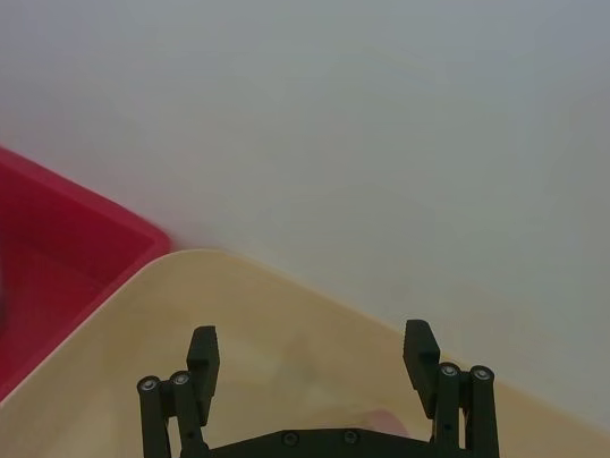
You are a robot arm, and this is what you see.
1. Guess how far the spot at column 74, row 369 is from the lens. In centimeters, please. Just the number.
21.5
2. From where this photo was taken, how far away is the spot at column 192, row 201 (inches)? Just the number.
11.3
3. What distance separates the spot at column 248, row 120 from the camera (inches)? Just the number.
9.8
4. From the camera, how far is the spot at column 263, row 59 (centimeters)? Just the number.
22.8
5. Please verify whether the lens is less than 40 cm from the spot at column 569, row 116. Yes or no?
Yes
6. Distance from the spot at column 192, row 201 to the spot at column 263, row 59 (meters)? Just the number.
0.105
